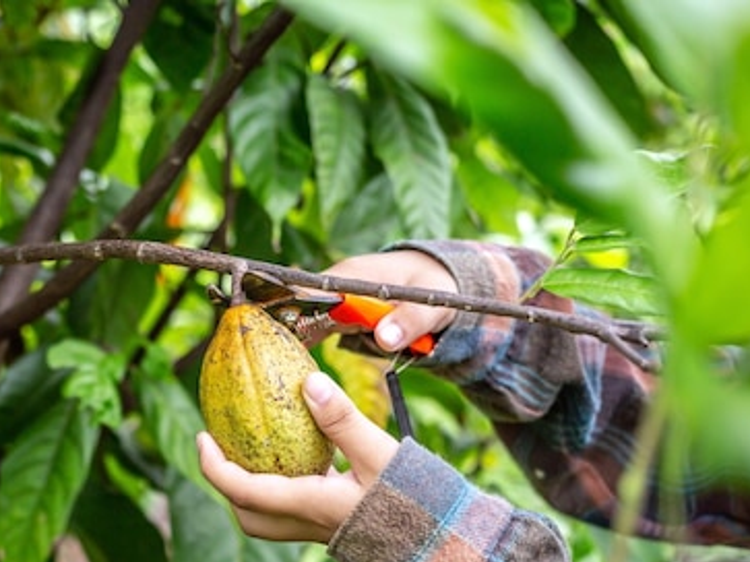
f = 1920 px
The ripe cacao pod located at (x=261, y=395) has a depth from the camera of 1.4 metres.
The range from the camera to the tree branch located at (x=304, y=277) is 1.3 metres.
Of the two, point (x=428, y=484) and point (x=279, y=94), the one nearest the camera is point (x=428, y=484).
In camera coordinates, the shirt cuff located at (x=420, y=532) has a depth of 1.4 metres.
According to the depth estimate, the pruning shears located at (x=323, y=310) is 1.5 metres from the camera.
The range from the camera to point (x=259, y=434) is 1.4 metres.
